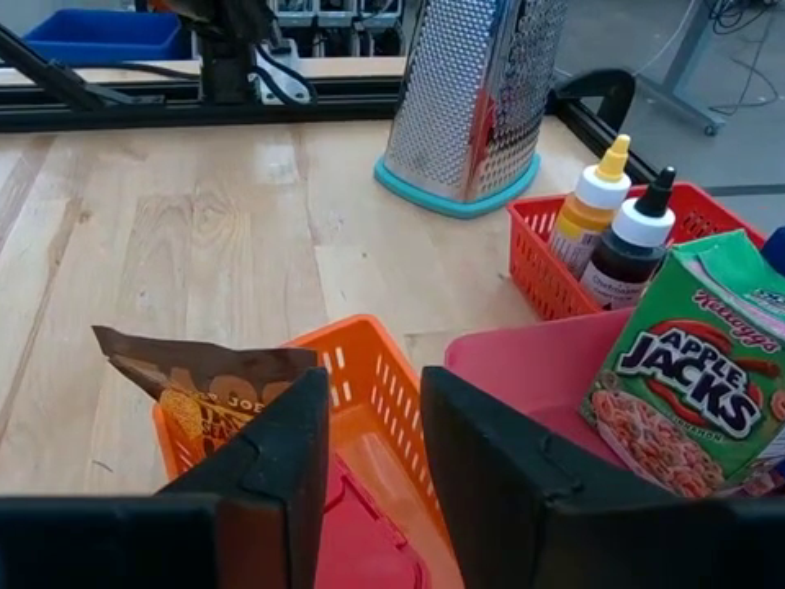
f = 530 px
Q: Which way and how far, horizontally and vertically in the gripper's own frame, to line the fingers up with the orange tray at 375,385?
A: 1.7 cm right, 8.3 cm down
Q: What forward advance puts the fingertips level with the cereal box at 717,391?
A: 10.0 cm
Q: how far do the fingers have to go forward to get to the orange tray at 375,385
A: 14.4 cm
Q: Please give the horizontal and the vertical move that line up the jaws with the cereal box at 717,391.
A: 15.7 cm right, 6.1 cm down
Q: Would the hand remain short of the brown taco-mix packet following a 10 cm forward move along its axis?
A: Nope
